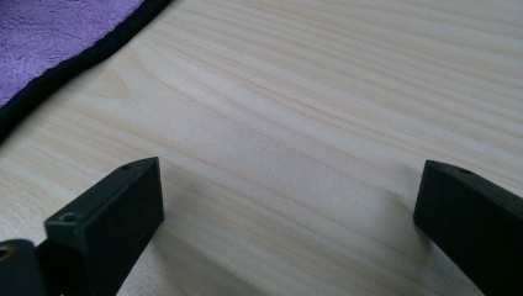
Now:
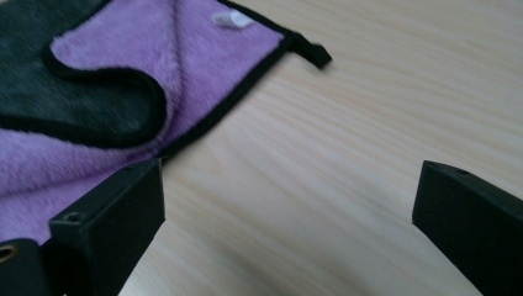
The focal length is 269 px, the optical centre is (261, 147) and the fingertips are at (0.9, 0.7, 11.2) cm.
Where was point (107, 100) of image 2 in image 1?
out of view
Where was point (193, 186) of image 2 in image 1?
[94, 114]
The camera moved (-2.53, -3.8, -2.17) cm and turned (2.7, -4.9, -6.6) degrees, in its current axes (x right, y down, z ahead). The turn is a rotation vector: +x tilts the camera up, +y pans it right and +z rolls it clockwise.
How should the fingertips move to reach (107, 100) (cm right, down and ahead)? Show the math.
Match in image 1: out of view, so can't triangulate
Depth by eye ≈ 15.8 cm
Right of the camera = (x - centre x) × depth / focal length = (107 - 261) × 15.8 / 269 = -9.0 cm
Down from the camera = (y - centre y) × depth / focal length = (100 - 147) × 15.8 / 269 = -2.8 cm
From the fingertips = (right, down, depth) - fingertips = (-9.0, -2.8, 15.8) - (0.9, 0.7, 11.2) = (-9.9, -3.5, 4.6) cm
Between the fingers? no
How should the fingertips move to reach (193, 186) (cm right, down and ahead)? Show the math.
Match in image 1: (94, 114)
Lens distortion: small
Without the rotation = (94, 114) rotated by (-2.7, 4.9, 6.6) degrees = (129, 111)
Shift in y = 111 - 186 = -75 px
Pixels from centre = 111 - 147 = -36 px
Depth = (focal length × move down - pixels from centre × move ahead) / shift = (269 × (-3.8) - (-36) × (-2.17)) / (-75) = (-1022.2 - 78.12) / (-75) = -1100.32 / (-75) = 14.7 cm
Right of the camera = (x - centre x) × depth / focal length = (193 - 261) × 14.7 / 269 = -3.7 cm
Down from the camera = (y - centre y) × depth / focal length = (186 - 147) × 14.7 / 269 = 2.1 cm
From the fingertips = (right, down, depth) - fingertips = (-3.7, 2.1, 14.7) - (0.9, 0.7, 11.2) = (-4.6, 1.4, 3.5) cm
Between the fingers? no
